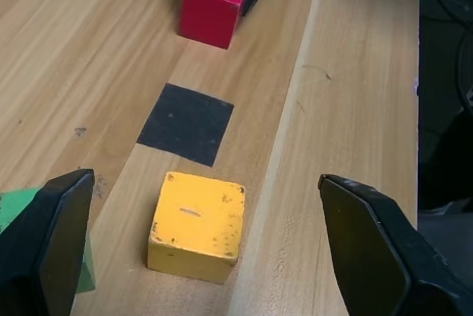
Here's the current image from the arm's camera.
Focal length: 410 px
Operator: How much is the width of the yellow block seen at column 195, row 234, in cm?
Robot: approx. 3.8 centimeters
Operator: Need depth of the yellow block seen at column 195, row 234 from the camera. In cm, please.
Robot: approx. 17.4 centimeters
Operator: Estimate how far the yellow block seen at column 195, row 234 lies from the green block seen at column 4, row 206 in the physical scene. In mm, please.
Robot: approx. 82 millimeters
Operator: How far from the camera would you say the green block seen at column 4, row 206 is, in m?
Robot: approx. 0.171 meters
